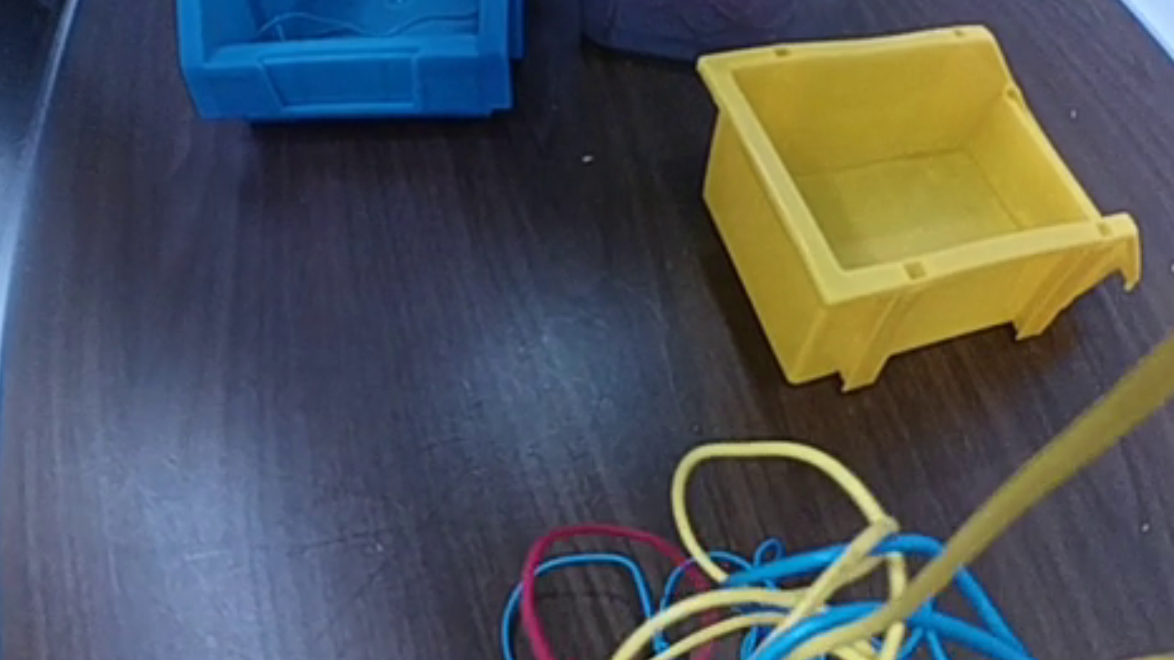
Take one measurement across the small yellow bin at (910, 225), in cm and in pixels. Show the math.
Real size ≈ 12.8 cm
Edge pixels: (868, 38), (957, 335)
Size in the image = √((957 - 868)² + (335 - 38)²) = 310 px
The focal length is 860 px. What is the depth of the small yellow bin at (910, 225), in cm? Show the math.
Depth = focal length · real size / size in the image = 860 · 12.8 / 310 = 35.5 cm
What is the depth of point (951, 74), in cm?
35.6
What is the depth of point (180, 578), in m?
0.269
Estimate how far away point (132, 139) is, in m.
0.367
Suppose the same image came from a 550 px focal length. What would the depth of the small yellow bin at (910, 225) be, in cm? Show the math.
Depth = focal length · real size / size in the image = 550 · 12.8 / 310 = 22.7 cm
